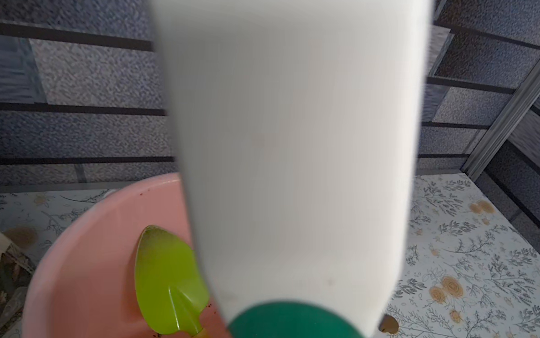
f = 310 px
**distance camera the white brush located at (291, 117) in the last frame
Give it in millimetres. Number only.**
46

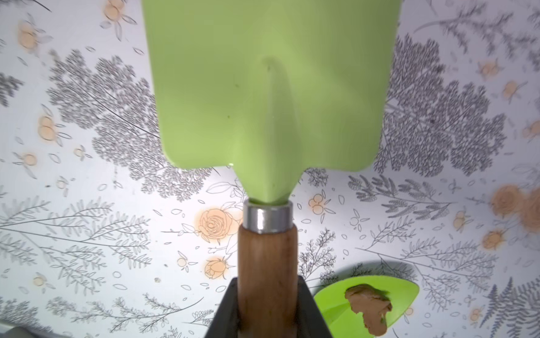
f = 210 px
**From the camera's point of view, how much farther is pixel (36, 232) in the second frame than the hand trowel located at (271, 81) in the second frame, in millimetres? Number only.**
94

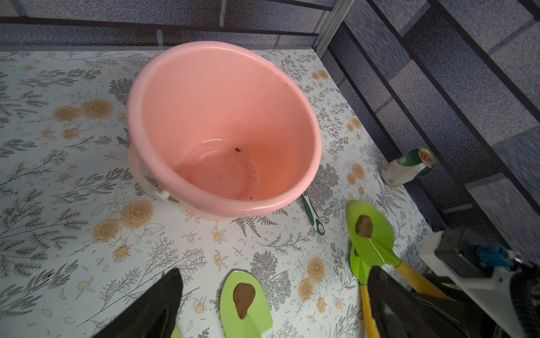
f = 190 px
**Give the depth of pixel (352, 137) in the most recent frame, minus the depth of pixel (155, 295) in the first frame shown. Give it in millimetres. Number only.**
287

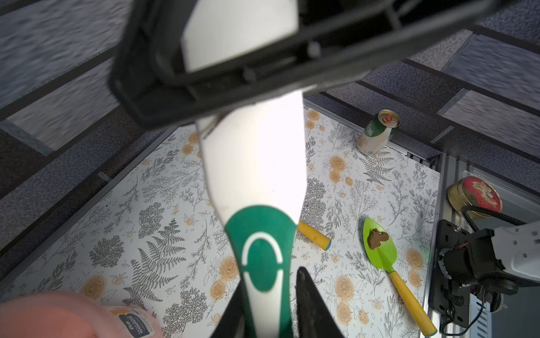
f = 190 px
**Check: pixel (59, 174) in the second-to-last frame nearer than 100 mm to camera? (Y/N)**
N

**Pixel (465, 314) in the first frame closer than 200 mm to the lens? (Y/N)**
N

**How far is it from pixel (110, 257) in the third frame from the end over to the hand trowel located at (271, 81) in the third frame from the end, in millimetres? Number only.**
197

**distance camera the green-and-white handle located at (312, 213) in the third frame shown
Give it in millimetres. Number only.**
404

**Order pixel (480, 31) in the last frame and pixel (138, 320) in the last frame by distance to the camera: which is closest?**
pixel (138, 320) in the last frame

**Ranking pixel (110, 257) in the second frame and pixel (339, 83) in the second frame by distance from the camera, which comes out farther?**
pixel (110, 257) in the second frame

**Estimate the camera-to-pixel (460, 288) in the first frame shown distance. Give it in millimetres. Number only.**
490

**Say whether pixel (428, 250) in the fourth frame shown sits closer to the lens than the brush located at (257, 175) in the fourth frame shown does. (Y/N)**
N

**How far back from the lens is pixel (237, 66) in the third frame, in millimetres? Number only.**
263

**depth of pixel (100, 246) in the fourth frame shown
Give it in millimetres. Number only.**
386

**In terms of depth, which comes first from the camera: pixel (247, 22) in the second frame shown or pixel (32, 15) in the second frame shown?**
pixel (247, 22) in the second frame shown

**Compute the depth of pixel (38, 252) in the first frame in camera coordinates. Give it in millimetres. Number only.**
408

